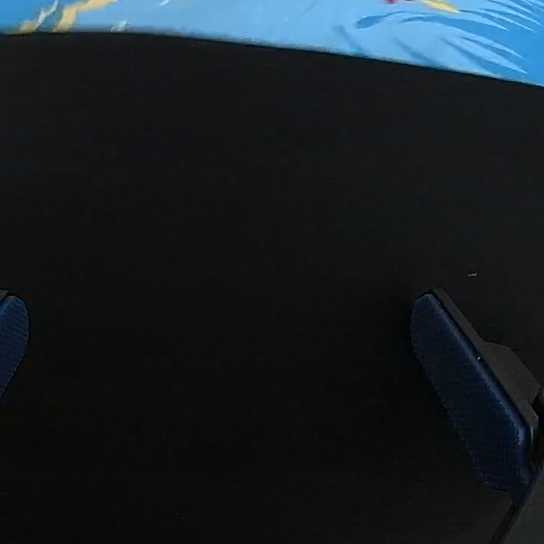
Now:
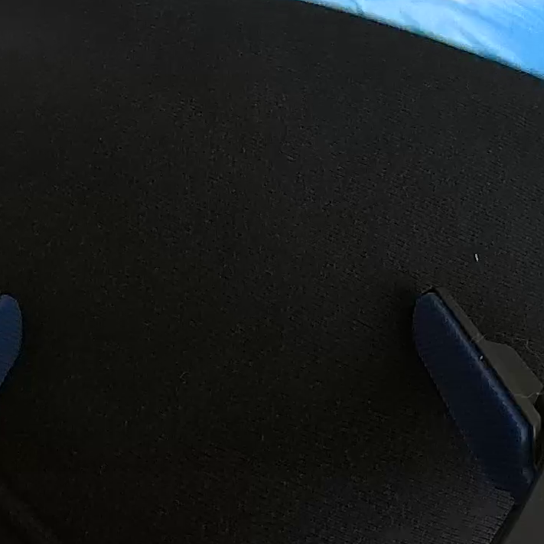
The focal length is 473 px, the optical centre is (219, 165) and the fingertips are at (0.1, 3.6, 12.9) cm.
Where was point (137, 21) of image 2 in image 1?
[129, 89]
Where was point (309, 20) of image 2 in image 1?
[295, 65]
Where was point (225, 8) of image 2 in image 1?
[213, 65]
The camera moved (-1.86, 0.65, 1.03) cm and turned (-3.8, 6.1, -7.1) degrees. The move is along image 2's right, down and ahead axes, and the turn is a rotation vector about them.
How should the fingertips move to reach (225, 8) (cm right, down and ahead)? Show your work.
Match in image 1: (213, 65)
Lens distortion: small
Corrected for the turn = (213, 65) rotated by (3.8, -6.1, 7.1) degrees = (177, 28)
Shift in x = 177 - 225 = -48 px
Pixels from centre = 177 - 219 = -42 px
Depth = (focal length * move right - pixels from centre * move ahead) / shift = (473 * (-1.86) - (-42) * 1.03) / (-48) = (-879.78 - (-43.26)) / (-48) = -836.52 / (-48) = 17.4 cm
Right of the camera ≈ 0.2 cm
Down from the camera ≈ -6.0 cm
From the fingertips = (right, down, depth) - fingertips = (0.2, -6.0, 17.4) - (0.1, 3.6, 12.9) = (0.1, -9.6, 4.5) cm
Between the fingers? no
